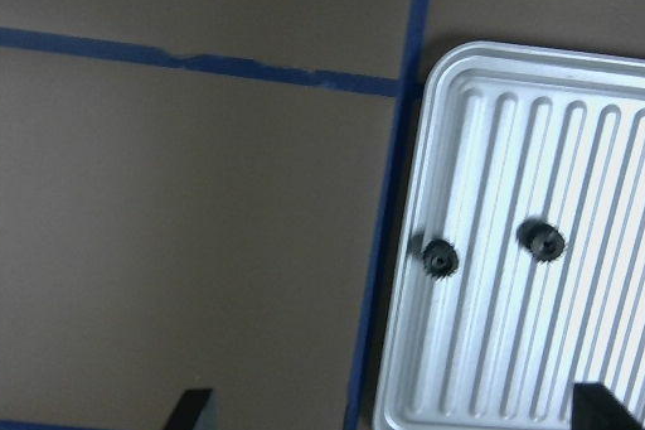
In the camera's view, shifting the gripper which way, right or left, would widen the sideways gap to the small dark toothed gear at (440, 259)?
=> left
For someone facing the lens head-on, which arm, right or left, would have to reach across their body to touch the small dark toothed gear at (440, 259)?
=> right
